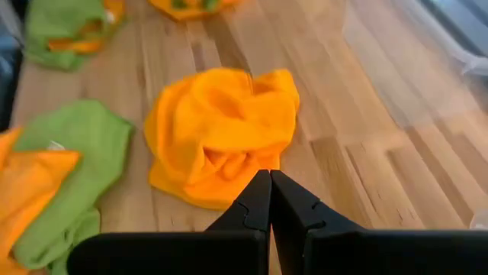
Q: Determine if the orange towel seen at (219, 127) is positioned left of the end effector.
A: Yes
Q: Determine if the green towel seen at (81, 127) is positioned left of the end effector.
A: Yes
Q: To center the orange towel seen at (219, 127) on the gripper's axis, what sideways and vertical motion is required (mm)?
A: It's 46 mm left and 35 mm down.
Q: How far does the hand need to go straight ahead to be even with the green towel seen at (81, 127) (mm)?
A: Approximately 233 mm.
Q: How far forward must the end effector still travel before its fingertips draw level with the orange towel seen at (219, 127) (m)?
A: 0.183 m in the pointing direction.
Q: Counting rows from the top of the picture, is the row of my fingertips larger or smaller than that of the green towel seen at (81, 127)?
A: The row number is larger for the fingertips.
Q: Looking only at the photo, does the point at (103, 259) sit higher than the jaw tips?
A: No.
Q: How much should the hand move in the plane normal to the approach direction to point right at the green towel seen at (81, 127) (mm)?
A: Move the gripper 247 mm left and 52 mm down.
